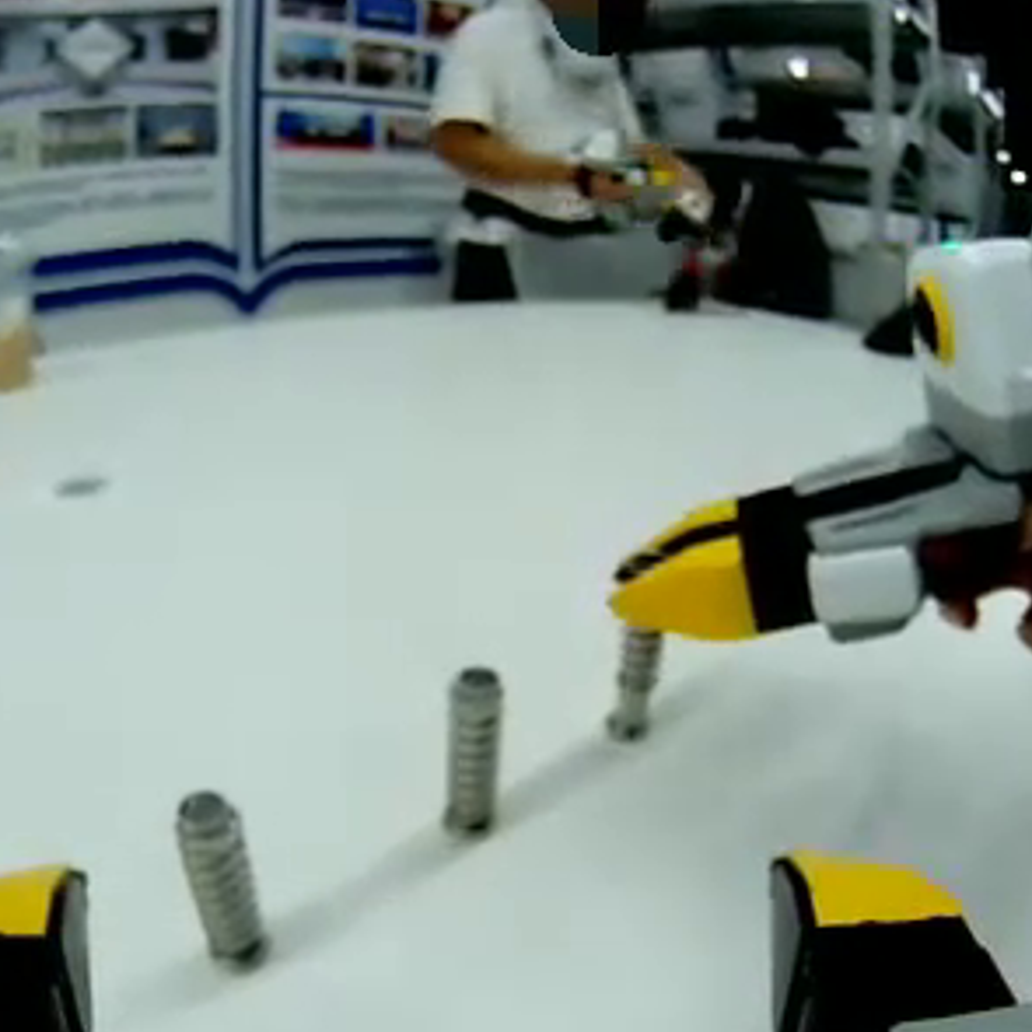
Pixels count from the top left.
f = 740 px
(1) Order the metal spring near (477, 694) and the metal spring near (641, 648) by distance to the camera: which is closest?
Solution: the metal spring near (477, 694)
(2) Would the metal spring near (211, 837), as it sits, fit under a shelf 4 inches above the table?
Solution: yep
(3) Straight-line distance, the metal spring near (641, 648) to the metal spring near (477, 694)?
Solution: approx. 3.3 inches
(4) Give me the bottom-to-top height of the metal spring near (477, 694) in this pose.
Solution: approx. 2.2 inches
